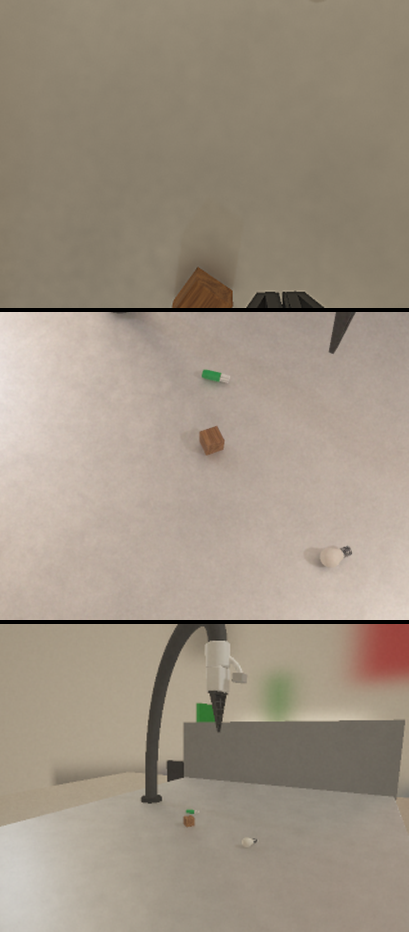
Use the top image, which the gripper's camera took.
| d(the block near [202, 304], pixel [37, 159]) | 5.7 inches |
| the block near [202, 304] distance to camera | 16.7 inches |
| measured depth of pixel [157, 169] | 17.3 inches |
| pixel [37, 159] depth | 17.4 inches |
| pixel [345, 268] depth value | 17.6 inches |
